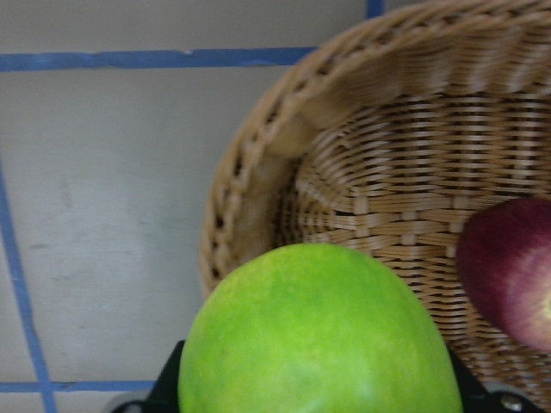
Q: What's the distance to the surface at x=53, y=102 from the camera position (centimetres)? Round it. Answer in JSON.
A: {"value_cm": 24}
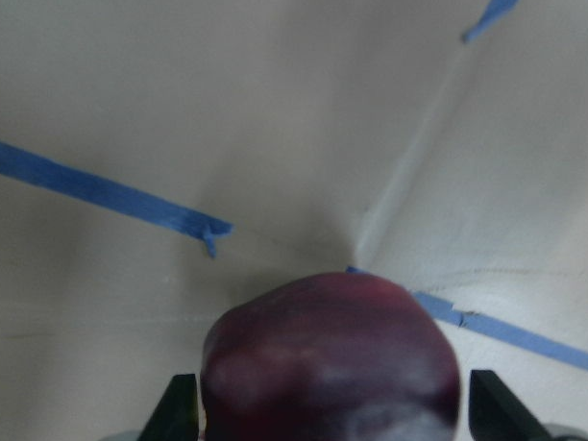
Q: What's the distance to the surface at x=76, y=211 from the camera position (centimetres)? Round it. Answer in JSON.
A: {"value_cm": 15}
